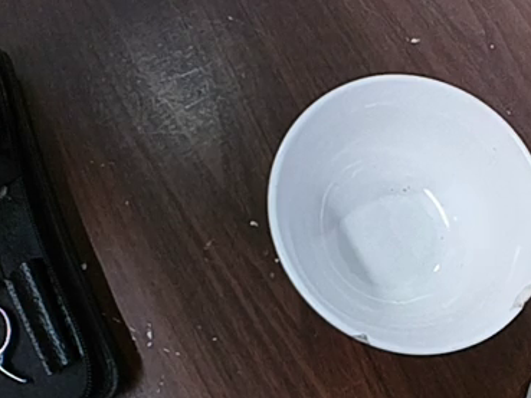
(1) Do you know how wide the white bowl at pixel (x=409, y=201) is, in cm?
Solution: Roughly 11.5 centimetres.
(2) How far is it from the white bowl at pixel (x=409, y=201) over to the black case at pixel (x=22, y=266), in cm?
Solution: Roughly 19.5 centimetres.
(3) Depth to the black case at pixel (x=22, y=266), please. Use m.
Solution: Roughly 0.205 metres.
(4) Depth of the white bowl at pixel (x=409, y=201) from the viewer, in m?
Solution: Roughly 0.243 metres.
